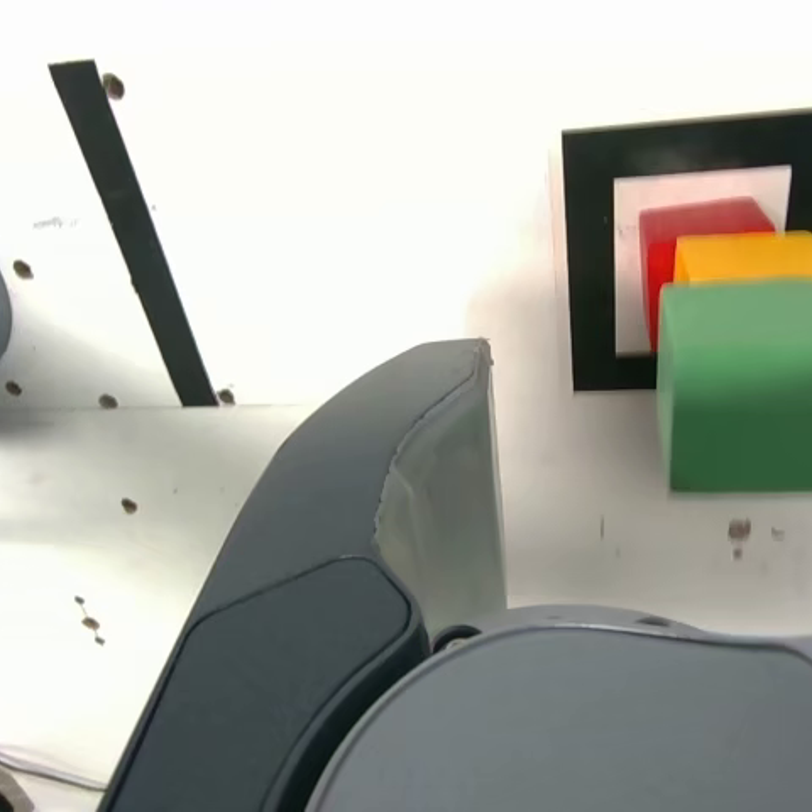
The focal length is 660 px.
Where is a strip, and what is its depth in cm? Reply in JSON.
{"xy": [75, 80], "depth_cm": 24.8}
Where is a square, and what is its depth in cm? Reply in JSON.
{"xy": [809, 142], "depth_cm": 22.4}
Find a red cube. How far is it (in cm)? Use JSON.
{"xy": [736, 215], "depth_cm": 22.3}
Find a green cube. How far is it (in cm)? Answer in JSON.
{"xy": [763, 359], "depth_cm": 13.4}
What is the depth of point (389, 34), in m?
0.23
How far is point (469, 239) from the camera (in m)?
0.26
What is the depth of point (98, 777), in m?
0.52
